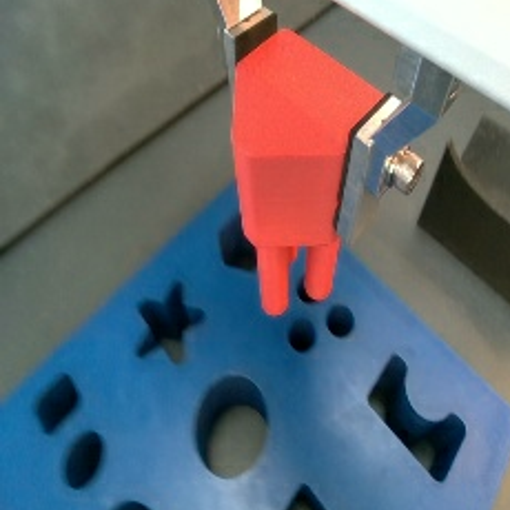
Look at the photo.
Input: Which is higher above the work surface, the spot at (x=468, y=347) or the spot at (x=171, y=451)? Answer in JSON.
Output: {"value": "spot at (x=171, y=451)"}
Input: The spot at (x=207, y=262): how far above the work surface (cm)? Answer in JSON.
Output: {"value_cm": 4.9}
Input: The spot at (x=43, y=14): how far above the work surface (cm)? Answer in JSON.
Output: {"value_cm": 9.6}
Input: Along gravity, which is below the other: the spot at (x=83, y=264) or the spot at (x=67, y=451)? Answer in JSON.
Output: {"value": "spot at (x=83, y=264)"}
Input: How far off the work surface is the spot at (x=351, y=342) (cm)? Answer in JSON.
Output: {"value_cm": 4.9}
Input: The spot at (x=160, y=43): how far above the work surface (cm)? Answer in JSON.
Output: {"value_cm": 5.0}
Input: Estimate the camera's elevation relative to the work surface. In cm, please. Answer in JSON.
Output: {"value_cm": 25.4}
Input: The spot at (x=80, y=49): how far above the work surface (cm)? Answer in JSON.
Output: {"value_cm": 7.0}
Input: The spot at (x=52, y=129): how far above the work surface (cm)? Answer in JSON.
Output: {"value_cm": 4.2}
